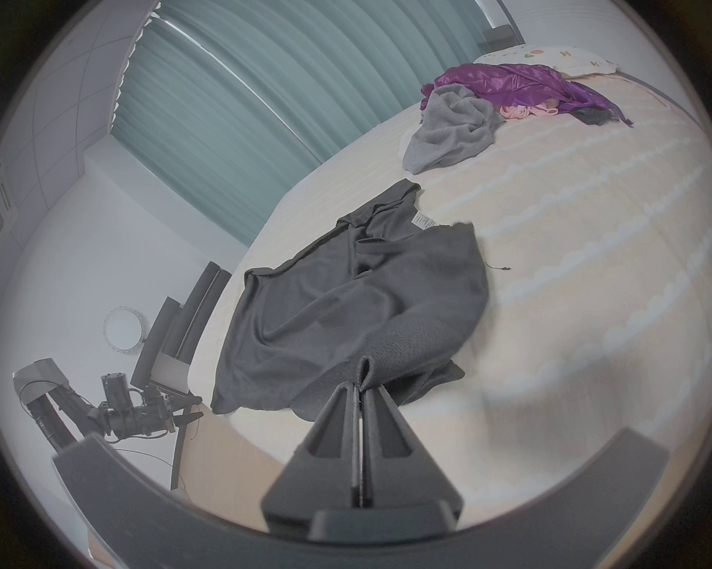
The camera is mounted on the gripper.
With the spot at pixel (527, 250) as zero, what's the depth of the spot at pixel (470, 127)? Use centimetres. No need to be exact. Answer: Approximately 9 centimeters
Give me the depth of the spot at pixel (222, 327). Use centimetres. No need to be exact. Answer: Approximately 58 centimeters
How much distance lies between the spot at pixel (303, 186) and the spot at pixel (470, 127), point to point? Use centimetres. No need to be exact. Answer: Approximately 104 centimeters
